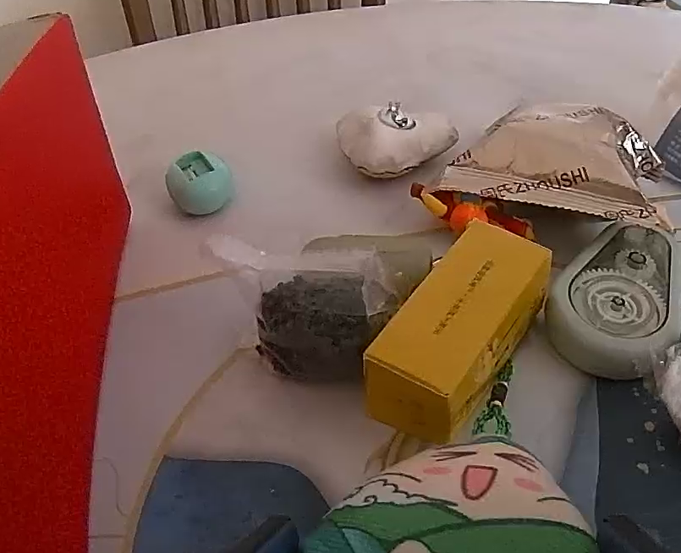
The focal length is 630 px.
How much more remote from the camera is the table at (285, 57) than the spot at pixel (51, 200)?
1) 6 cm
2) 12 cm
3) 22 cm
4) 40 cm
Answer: 3) 22 cm
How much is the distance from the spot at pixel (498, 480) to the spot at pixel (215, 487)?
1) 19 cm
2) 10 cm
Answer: 2) 10 cm
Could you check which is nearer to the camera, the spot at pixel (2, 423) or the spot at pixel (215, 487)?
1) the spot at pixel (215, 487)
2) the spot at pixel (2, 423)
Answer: 2) the spot at pixel (2, 423)
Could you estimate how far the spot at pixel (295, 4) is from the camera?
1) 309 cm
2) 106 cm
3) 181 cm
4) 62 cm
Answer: 2) 106 cm
